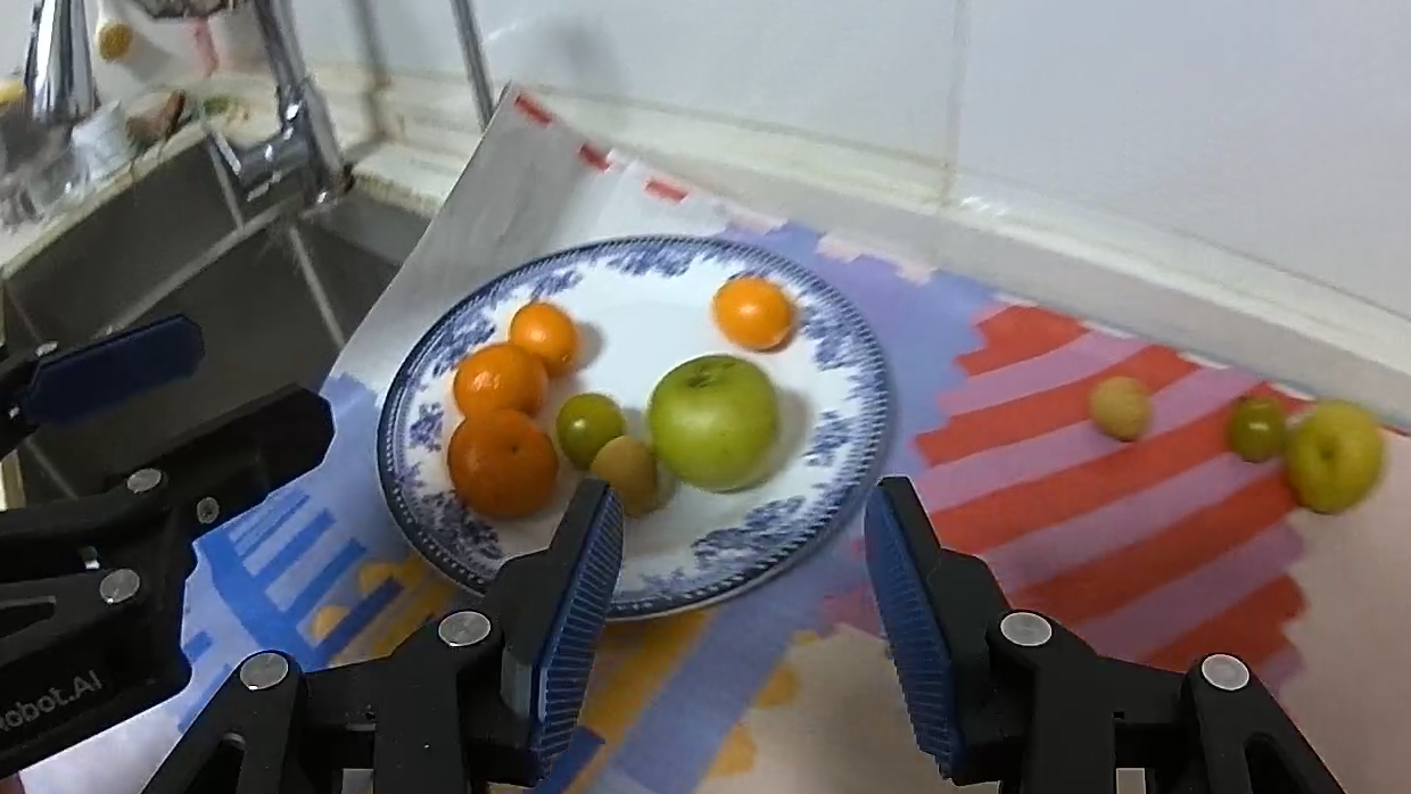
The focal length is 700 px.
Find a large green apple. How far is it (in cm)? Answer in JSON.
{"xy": [712, 422], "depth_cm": 23.5}
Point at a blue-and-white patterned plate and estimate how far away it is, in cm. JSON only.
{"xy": [852, 422], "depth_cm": 27.0}
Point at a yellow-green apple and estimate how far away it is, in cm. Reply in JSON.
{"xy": [1335, 455], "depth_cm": 20.0}
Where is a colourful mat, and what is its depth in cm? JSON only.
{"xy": [1131, 548], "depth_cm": 22.3}
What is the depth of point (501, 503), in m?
0.23
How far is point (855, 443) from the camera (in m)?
0.26
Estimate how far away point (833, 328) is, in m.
0.32
